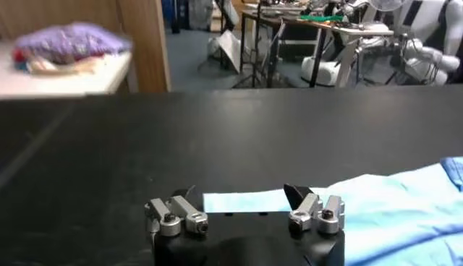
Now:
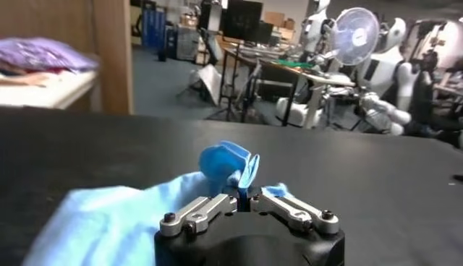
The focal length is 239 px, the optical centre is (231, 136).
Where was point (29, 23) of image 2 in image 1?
[57, 10]
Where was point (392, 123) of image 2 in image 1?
[437, 72]
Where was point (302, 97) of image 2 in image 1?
[329, 54]
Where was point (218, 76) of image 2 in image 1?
[237, 42]
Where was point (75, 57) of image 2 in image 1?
[112, 39]
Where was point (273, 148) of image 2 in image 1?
[334, 110]
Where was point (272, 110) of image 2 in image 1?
[297, 72]
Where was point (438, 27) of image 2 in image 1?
out of view
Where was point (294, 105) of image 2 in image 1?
[321, 63]
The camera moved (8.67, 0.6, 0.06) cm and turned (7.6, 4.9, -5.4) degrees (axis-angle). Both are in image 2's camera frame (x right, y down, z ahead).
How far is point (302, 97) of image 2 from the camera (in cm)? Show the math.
In image 1: (329, 54)
Lens distortion: small
Corrected for the turn = (329, 54) rotated by (-7.6, -4.9, 5.4) degrees = (308, 98)
Shift in x = 308 - 302 = 6 px, too small to triangulate
Estimated depth ~ 304.7 cm
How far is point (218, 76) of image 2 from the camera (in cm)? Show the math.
In image 1: (237, 42)
Lens distortion: small
Corrected for the turn = (237, 42) rotated by (-7.6, -4.9, 5.4) degrees = (224, 77)
Shift in x = 224 - 218 = 6 px, too small to triangulate
Estimated depth ~ 349.1 cm
